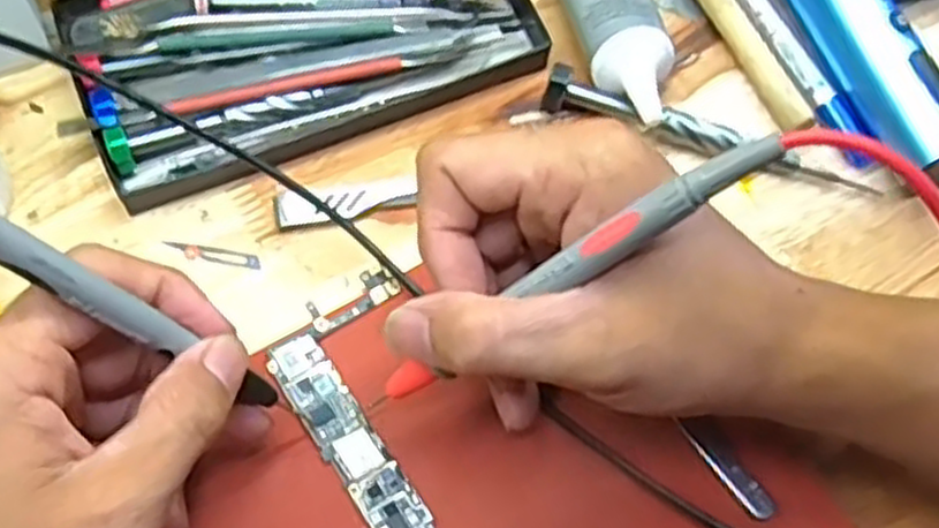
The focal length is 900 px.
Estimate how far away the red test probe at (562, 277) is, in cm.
24.8
